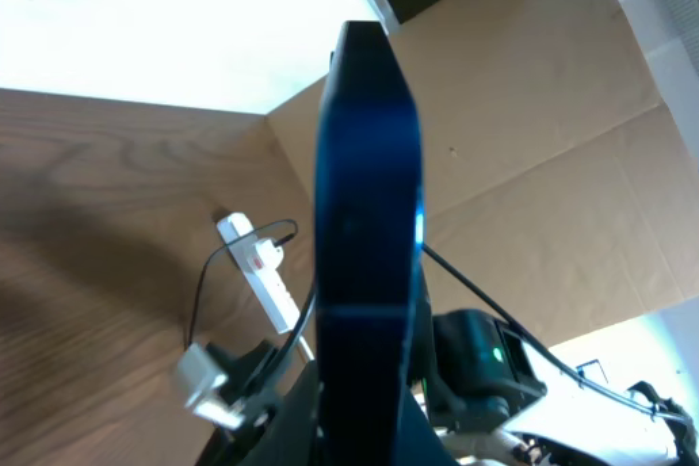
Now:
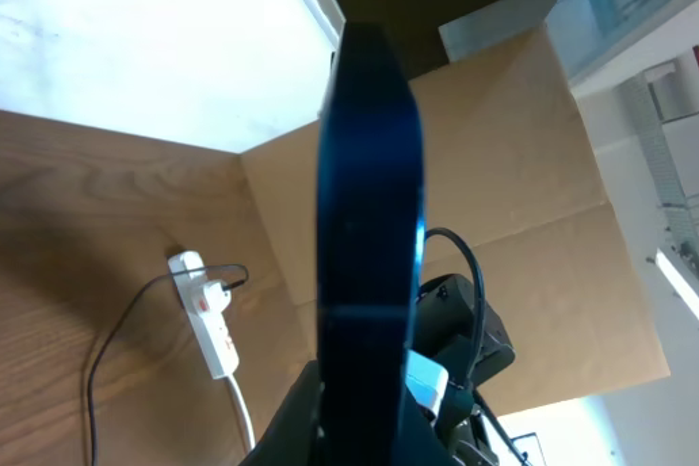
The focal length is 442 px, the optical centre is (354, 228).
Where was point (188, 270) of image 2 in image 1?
[241, 236]
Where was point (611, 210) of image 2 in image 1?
[667, 111]
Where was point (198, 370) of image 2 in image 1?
[263, 326]
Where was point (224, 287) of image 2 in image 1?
[275, 244]
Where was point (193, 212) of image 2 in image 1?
[231, 175]
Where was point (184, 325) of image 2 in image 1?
[243, 285]
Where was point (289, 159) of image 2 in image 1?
[316, 111]
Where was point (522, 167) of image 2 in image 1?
[563, 80]
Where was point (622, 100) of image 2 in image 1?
[659, 0]
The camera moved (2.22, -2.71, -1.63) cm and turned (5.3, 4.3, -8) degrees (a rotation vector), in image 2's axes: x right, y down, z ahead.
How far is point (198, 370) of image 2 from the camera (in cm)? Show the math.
Match in image 1: (263, 326)
Lens distortion: small
With the camera's turn undone = (263, 326) rotated by (-5.3, -4.3, 8) degrees = (209, 355)
Shift in y = 355 - 370 = -15 px
Pixels from centre = 355 - 228 = 127 px
Depth = (focal length * move down - pixels from centre * move ahead) / shift = (442 * (-2.71) - 127 * (-1.63)) / (-15) = (-1197.82 - (-207.01)) / (-15) = -990.81 / (-15) = 66.1 cm
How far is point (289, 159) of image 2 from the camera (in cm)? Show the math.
Match in image 1: (316, 111)
Lens distortion: small
With the camera's turn undone = (316, 111) rotated by (-5.3, -4.3, 8) degrees = (297, 147)
Shift in y = 147 - 159 = -12 px
Pixels from centre = 147 - 228 = -81 px
Depth = (focal length * move down - pixels from centre * move ahead) / shift = (442 * (-2.71) - (-81) * (-1.63)) / (-12) = (-1197.82 - 132.03) / (-12) = -1329.85 / (-12) = 110.8 cm
